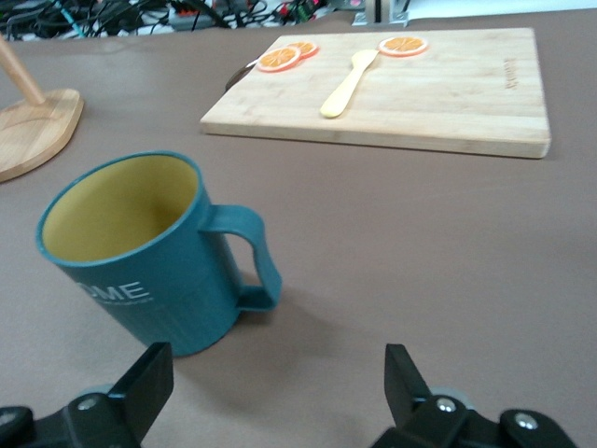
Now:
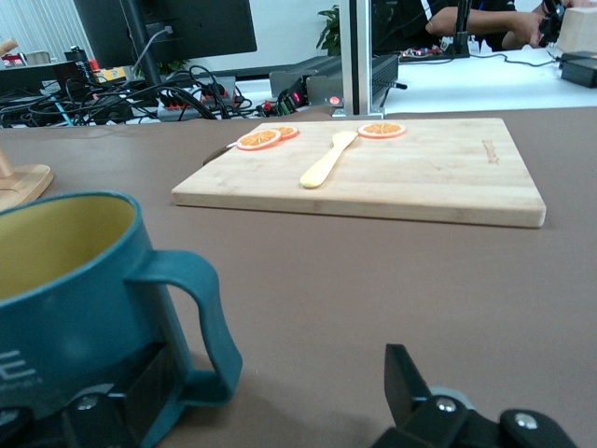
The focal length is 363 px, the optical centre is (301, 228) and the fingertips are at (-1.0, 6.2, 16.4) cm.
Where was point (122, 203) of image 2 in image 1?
[184, 165]
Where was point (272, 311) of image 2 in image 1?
[300, 237]
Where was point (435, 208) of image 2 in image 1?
[446, 140]
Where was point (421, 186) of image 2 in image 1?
[435, 115]
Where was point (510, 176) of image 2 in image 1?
[524, 104]
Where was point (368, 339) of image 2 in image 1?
[380, 263]
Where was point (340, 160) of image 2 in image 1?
[360, 84]
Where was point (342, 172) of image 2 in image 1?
[361, 99]
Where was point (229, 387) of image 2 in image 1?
[273, 299]
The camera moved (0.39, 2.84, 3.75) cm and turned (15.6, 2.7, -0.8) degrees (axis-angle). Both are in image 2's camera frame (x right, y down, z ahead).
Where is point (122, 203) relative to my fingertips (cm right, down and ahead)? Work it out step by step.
Match in image 1: (184, 165)
Lens distortion: small
Without the rotation = (184, 165) rotated by (-15.6, -2.7, 0.8) degrees = (166, 263)
Parallax in y = 263 − 203 = 60 px
Pixels from centre = 263 − 228 = 35 px
Depth = (focal length × move down − pixels from centre × move ahead) ÷ parallax = (363 × 2.84 − 35 × 3.75) ÷ 60 = (1030.92 − 131.25) ÷ 60 = 899.67 ÷ 60 = 15.0 cm
Right of the camera = (x − centre x) × depth ÷ focal length = (122 − 301) × 15.0 ÷ 363 = -7.4 cm
Down from the camera = (y − centre y) × depth ÷ focal length = (203 − 228) × 15.0 ÷ 363 = -1.0 cm
From the fingertips = (right, down, depth) − fingertips = (-7.4, -1.0, 15.0) − (-1.0, 6.2, 16.4) = (-6.4, -7.2, -1.4) cm
Would closing now pinch that exact spot? no
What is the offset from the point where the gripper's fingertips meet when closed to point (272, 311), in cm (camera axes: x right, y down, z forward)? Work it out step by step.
Match in image 1: (300, 237)
Lens distortion: small
Without the rotation = (300, 237) rotated by (-15.6, -2.7, 0.8) degrees = (281, 339)
Parallax in y = 339 − 311 = 28 px
Pixels from centre = 339 − 228 = 111 px
Depth = (focal length × move down − pixels from centre × move ahead) ÷ parallax = (363 × 2.84 − 111 × 3.75) ÷ 28 = (1030.92 − 416.25) ÷ 28 = 614.67 ÷ 28 = 22.0 cm
Right of the camera = (x − centre x) × depth ÷ focal length = (272 − 301) × 22.0 ÷ 363 = -1.8 cm
Down from the camera = (y − centre y) × depth ÷ focal length = (311 − 228) × 22.0 ÷ 363 = 5.0 cm
From the fingertips = (right, down, depth) − fingertips = (-1.8, 5.0, 22.0) − (-1.0, 6.2, 16.4) = (-0.8, -1.2, 5.6) cm
Would closing now pinch that exact spot? no
